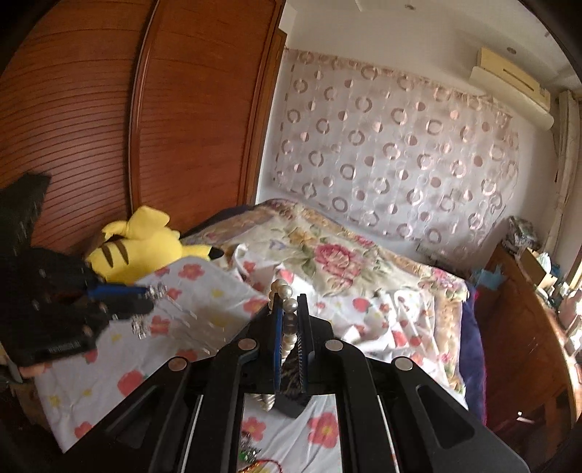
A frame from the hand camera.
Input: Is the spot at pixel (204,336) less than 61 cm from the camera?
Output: Yes
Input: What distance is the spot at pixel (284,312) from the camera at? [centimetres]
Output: 10.7 cm
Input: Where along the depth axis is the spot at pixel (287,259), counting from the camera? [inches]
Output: 39.6 in
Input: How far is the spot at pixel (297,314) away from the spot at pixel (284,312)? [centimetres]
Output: 0.7 cm
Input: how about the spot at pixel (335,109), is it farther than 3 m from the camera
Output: No
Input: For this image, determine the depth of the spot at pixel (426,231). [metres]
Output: 1.739 m
